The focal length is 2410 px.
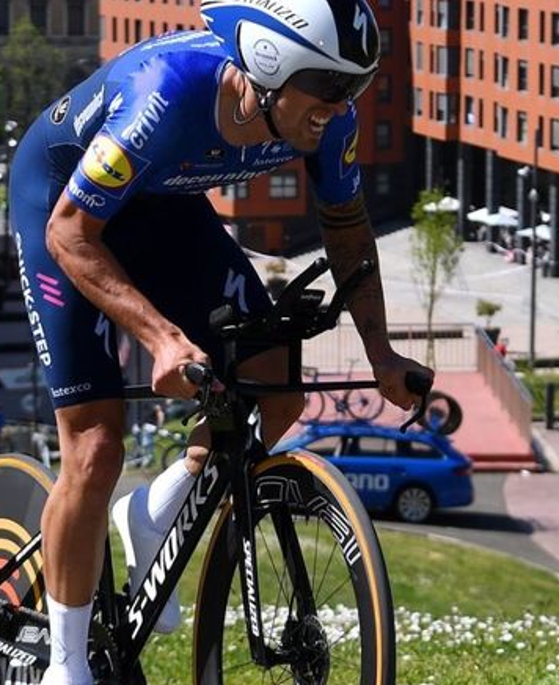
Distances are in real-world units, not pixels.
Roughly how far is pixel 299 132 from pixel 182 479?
1.07m

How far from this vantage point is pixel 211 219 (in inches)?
265

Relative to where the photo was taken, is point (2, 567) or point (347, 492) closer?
point (347, 492)

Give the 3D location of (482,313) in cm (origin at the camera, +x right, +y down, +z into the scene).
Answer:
(632, -90, 7506)

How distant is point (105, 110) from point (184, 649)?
13.4ft

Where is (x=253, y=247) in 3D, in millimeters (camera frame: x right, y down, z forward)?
(-88, -323, 8225)

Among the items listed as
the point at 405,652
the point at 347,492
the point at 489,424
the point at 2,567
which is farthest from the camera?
the point at 489,424

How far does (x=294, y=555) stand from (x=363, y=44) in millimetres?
1340

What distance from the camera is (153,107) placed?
618cm

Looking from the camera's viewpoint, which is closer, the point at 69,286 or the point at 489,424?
the point at 69,286

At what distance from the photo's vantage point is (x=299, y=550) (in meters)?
6.34

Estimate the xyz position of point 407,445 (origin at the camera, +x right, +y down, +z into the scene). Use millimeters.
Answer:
(2109, 1691, 39934)

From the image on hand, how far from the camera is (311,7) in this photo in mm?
6049

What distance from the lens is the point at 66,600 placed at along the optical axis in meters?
6.77

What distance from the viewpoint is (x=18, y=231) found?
6.76 m

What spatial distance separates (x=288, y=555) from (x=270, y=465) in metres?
0.25

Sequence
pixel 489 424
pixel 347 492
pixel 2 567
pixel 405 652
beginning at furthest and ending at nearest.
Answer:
pixel 489 424, pixel 405 652, pixel 2 567, pixel 347 492

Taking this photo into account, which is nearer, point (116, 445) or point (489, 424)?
point (116, 445)

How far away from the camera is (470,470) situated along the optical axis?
39.9 meters

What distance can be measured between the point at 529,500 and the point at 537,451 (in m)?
5.48

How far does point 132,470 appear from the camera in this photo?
21.1m

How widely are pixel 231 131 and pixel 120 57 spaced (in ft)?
1.29

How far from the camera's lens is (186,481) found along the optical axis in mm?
6682
